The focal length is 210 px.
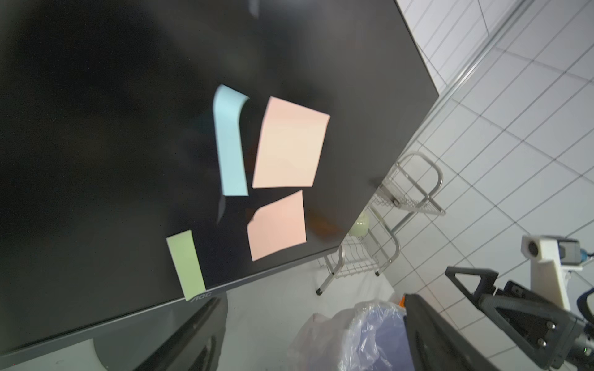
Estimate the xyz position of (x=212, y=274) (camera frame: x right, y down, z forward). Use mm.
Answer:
(-112, 102, 254)

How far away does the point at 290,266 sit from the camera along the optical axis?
15.02 inches

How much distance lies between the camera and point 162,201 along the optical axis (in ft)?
0.530

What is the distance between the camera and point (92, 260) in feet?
0.506

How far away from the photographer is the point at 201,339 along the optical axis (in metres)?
0.072

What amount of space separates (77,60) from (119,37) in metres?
0.021

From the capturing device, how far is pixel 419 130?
0.774 meters

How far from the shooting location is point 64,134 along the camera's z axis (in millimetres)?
108

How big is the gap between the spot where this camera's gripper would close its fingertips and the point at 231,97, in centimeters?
13.3

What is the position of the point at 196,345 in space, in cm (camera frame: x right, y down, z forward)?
(-3.6, 5.0, 7.0)

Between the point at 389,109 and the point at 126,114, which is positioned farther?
the point at 389,109

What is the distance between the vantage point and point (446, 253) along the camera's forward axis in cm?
69.8

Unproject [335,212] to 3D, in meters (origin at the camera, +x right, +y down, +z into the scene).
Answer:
(0.056, 0.045, 0.367)

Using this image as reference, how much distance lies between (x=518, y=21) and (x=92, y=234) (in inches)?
39.68

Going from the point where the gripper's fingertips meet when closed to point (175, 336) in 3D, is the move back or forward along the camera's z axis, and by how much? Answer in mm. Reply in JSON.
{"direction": "back", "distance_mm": 25}

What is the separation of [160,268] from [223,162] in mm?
118

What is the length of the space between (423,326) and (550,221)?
0.737 meters

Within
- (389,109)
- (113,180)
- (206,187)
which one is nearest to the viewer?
(113,180)

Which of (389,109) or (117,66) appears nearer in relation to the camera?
(117,66)

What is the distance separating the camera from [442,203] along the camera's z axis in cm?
71.5

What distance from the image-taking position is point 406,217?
717 mm

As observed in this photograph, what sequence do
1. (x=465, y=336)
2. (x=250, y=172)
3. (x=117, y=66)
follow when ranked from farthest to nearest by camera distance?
1. (x=465, y=336)
2. (x=250, y=172)
3. (x=117, y=66)

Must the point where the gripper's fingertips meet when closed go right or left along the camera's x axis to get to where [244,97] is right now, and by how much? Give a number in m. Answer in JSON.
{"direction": "left", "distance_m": 0.044}

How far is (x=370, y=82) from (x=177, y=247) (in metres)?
0.255

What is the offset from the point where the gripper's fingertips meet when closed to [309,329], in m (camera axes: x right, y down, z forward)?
(0.008, 0.122, 0.170)

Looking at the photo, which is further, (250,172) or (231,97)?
(250,172)

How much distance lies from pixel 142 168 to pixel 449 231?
0.829 metres
